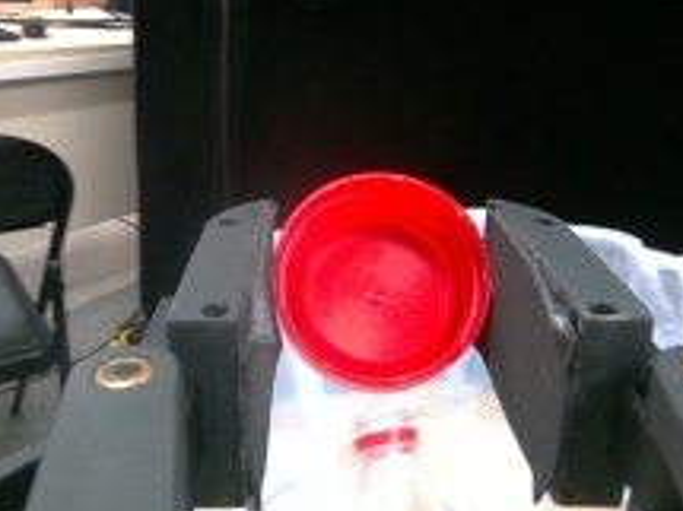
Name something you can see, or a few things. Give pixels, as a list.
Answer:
- red round lid [379,277]

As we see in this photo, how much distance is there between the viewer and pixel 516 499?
344 millimetres

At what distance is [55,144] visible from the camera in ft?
5.637

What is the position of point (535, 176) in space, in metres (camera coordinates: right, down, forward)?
(0.381, -0.159, 1.372)

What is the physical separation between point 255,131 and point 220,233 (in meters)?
1.781

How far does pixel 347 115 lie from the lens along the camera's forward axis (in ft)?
5.357

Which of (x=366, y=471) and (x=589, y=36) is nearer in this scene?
(x=366, y=471)

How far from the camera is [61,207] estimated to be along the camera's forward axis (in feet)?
3.427

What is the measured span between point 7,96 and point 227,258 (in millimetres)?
1712

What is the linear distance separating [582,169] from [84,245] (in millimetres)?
1513

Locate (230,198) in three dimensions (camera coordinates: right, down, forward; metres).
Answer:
(-0.293, -0.151, 1.792)

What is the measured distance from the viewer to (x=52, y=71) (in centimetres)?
162.7

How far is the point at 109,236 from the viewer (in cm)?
225.7

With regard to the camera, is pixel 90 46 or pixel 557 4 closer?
pixel 557 4

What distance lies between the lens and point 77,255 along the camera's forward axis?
6.848ft

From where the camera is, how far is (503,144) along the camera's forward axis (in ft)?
4.597

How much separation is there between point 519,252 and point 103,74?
6.068 feet

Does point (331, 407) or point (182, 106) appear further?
point (182, 106)
